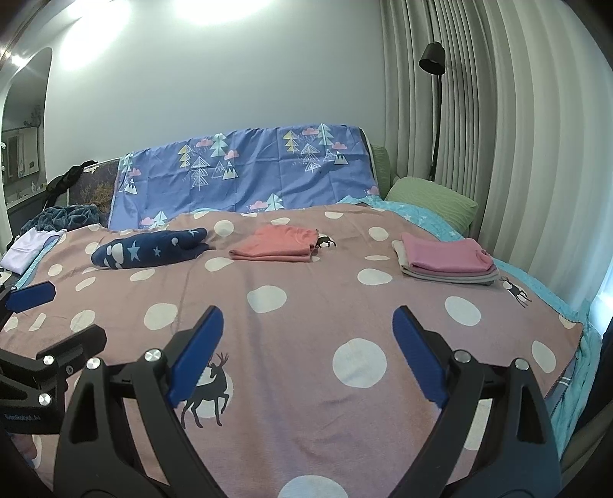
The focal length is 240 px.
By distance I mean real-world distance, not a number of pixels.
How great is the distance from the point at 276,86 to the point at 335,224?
102.2cm

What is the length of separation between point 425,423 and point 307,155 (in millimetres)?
1229

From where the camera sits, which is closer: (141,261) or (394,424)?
(394,424)

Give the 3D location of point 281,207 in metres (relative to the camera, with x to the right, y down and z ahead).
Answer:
(-0.127, -0.169, 1.117)

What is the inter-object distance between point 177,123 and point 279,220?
97.6 cm

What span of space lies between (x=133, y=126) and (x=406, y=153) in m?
1.752

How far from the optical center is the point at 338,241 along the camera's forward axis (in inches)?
28.27

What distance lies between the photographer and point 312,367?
0.257m

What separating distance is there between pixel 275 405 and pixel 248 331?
0.122 metres

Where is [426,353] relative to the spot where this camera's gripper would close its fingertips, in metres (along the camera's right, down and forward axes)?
(0.045, 0.006, -0.054)

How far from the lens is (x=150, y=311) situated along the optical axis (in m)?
0.340

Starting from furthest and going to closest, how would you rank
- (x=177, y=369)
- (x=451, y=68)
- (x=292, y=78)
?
(x=292, y=78) → (x=451, y=68) → (x=177, y=369)

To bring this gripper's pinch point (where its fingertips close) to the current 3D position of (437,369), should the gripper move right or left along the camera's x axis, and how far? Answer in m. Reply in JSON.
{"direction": "right", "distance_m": 0.045}

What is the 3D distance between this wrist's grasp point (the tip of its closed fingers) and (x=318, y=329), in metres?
0.201

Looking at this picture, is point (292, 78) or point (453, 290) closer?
point (453, 290)

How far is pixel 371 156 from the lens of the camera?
1.263m

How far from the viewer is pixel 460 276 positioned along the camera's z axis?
1.235 ft

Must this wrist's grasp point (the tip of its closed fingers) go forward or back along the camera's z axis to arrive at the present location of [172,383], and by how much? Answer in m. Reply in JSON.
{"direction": "back", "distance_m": 0.069}

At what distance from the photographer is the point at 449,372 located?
0.203ft

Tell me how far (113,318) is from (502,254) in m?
1.308

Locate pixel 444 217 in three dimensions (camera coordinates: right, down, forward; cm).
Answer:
(54.8, -10.1, 82.5)

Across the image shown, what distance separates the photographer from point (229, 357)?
0.891 feet

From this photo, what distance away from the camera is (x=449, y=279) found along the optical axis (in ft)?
1.254

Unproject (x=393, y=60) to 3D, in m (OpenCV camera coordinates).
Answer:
(0.587, -1.246, 1.171)

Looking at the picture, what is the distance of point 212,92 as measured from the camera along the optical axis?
3.671 ft

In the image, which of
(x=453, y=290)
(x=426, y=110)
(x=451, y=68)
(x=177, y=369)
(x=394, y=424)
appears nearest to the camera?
(x=177, y=369)

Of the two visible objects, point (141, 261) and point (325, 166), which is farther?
point (325, 166)
